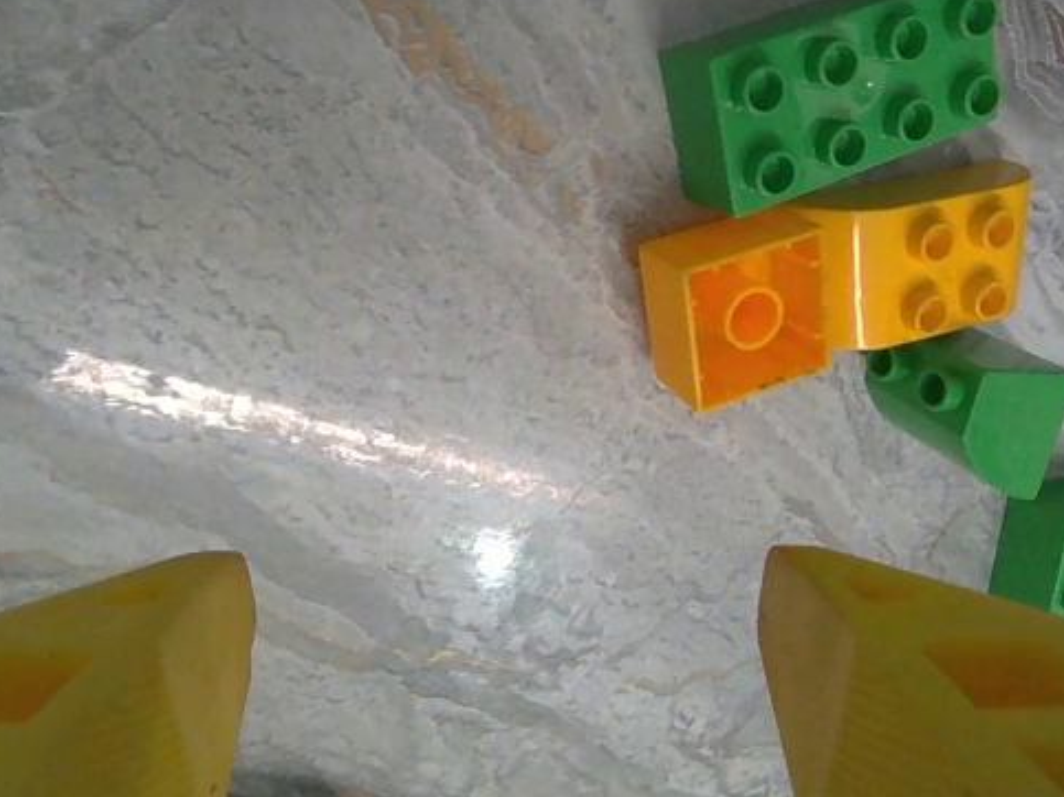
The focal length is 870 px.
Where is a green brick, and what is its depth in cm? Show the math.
Location: (811, 95)
Edge pixels: (678, 140), (995, 41)
Apparent span = √((995 - 678)² + (140 - 41)²) = 332 px
Actual span ≈ 6.6 cm
Depth = focal length · actual span / apparent span = 870 · 6.6 / 332 = 17.3 cm
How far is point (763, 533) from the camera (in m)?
0.218
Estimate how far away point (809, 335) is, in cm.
17.7
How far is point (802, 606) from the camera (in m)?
0.081
